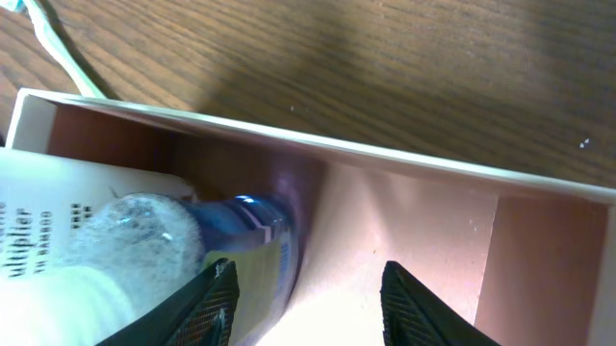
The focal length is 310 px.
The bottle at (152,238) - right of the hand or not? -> no
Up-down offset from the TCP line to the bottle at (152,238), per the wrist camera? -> up: 1.4 cm
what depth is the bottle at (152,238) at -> 9.4 cm
